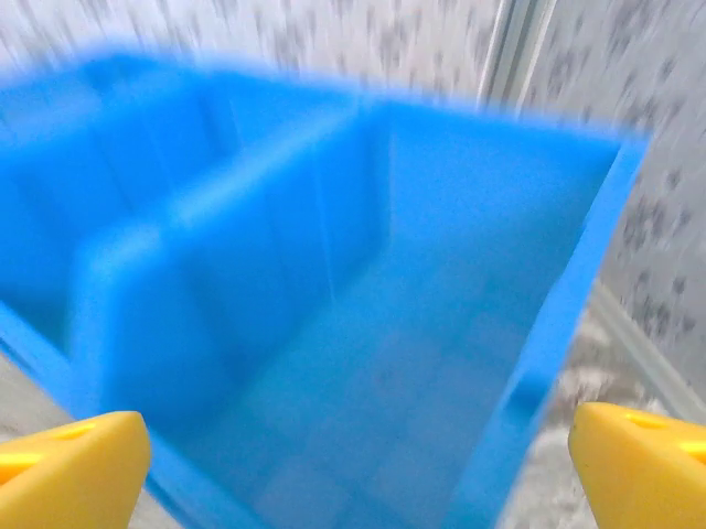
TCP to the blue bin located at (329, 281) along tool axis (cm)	18.9
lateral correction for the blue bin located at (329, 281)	left
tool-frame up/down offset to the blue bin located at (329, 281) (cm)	down: 6.2
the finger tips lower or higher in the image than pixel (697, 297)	lower
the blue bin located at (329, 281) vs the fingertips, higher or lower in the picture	higher
